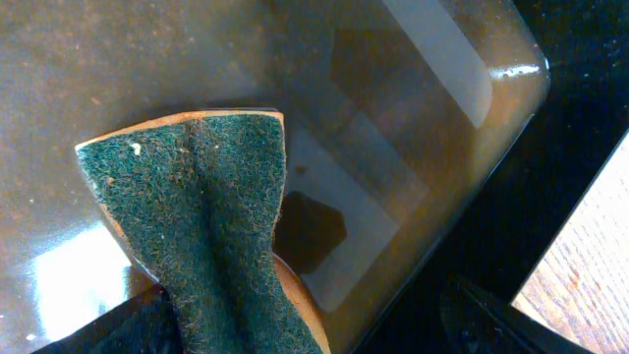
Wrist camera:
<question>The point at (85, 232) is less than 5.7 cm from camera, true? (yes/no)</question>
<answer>no</answer>
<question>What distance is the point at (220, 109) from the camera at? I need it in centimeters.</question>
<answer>10.7</answer>
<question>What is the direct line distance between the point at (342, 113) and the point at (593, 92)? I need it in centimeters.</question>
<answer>11.3</answer>
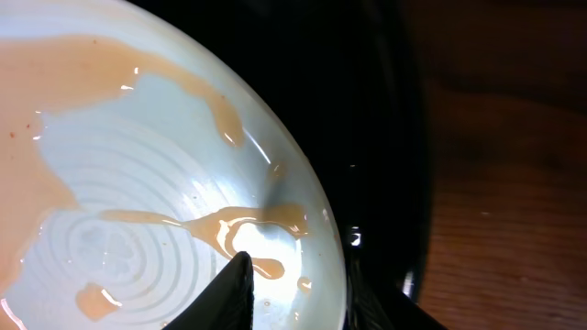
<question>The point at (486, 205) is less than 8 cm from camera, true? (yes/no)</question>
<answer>no</answer>
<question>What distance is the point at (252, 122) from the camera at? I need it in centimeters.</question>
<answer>10.5</answer>
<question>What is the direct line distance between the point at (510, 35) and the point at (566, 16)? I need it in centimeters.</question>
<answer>1.5</answer>
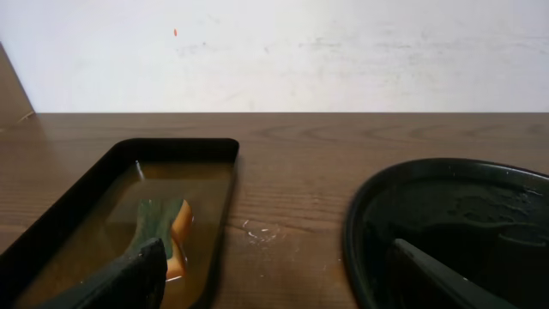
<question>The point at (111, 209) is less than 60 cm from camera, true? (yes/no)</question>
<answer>yes</answer>
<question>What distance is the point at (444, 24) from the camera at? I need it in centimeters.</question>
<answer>52.0</answer>
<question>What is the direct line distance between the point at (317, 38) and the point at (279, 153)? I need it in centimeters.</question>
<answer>24.0</answer>
